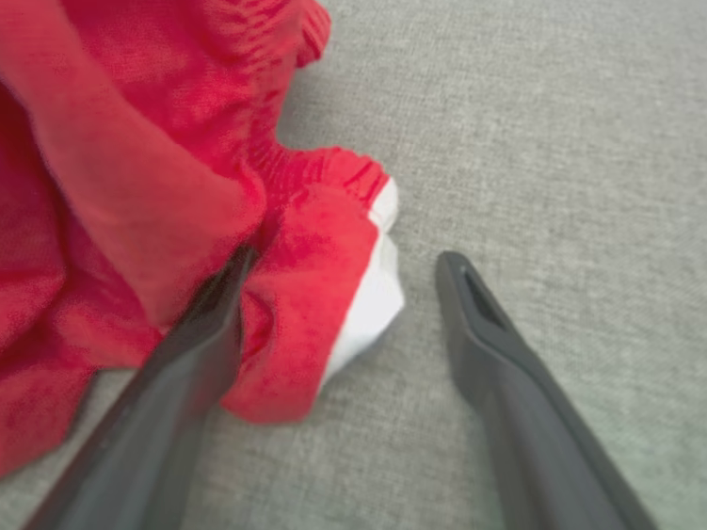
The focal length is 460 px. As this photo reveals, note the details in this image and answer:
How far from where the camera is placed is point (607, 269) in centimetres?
10.0

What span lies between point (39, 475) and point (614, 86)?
0.174 metres

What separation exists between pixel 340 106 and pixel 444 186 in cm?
4.1

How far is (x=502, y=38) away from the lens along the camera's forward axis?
15.3 cm

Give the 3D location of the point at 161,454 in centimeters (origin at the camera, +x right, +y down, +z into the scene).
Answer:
(-2.7, 2.6, 6.5)

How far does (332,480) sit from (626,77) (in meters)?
0.144

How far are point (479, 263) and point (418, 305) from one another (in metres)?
0.018

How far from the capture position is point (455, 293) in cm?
8.9

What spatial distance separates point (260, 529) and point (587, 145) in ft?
0.384

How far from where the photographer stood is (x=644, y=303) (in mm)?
96

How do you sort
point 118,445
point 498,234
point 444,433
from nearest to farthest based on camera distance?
1. point 118,445
2. point 444,433
3. point 498,234

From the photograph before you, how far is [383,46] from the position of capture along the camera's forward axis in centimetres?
15.0

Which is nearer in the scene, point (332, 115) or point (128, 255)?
point (128, 255)

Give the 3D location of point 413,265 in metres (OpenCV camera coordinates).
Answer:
(0.013, 0.000, 0.101)

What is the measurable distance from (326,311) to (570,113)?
9.7 centimetres

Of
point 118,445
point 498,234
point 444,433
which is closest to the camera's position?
point 118,445

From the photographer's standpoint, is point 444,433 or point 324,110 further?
point 324,110

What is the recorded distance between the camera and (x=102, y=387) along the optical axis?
0.092m

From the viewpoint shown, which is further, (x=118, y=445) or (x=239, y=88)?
(x=239, y=88)

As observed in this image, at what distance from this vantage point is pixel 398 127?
12.6 centimetres

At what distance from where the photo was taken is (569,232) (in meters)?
0.106

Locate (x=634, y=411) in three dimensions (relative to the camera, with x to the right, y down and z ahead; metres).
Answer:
(0.051, 0.026, 0.084)

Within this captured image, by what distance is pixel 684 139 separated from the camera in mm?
124
